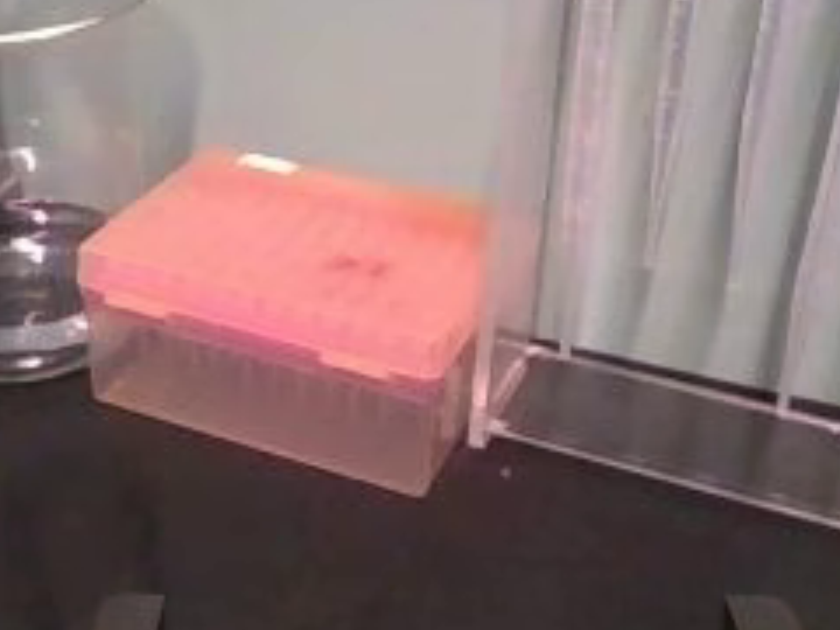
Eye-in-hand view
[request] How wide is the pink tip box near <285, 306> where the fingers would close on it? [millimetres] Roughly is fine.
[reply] 117
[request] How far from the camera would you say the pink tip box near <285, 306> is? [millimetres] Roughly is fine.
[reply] 387
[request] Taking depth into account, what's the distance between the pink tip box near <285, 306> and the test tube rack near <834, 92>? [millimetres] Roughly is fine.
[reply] 169
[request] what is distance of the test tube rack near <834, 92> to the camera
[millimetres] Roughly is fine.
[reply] 396
